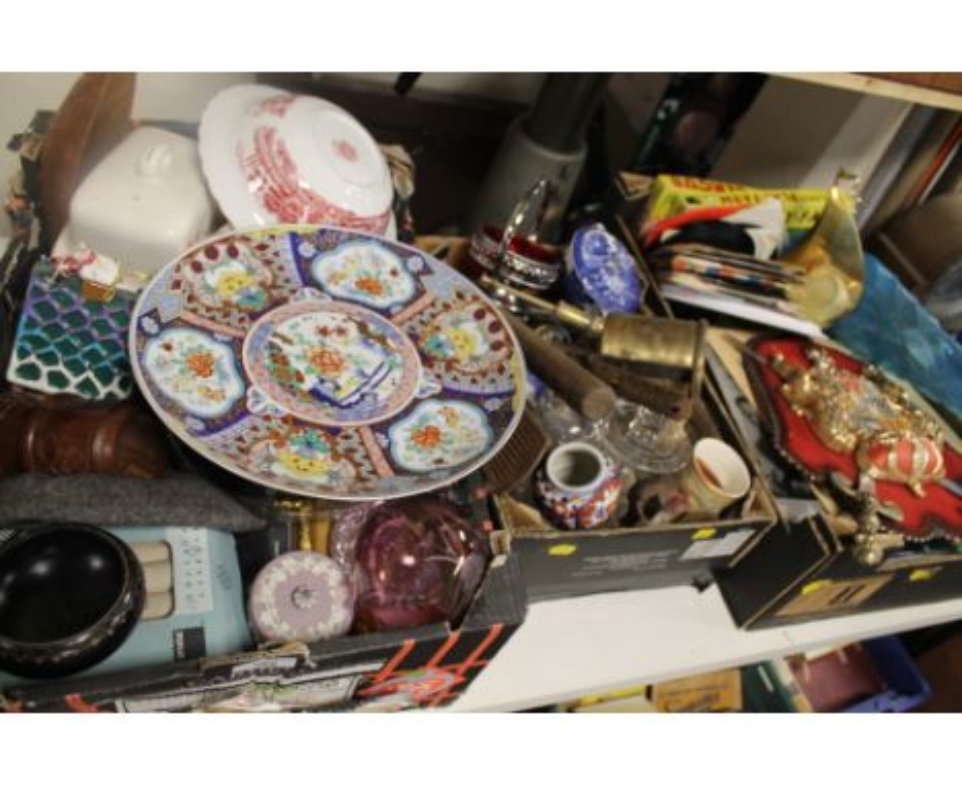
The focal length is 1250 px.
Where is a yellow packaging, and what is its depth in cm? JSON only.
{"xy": [728, 196], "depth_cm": 130.1}
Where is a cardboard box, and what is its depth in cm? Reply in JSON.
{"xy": [638, 543], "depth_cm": 106.7}
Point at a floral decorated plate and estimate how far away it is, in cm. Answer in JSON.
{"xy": [327, 362], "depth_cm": 100.9}
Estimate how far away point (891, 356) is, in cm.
133.7
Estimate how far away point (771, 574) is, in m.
1.12
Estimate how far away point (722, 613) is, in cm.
117.5
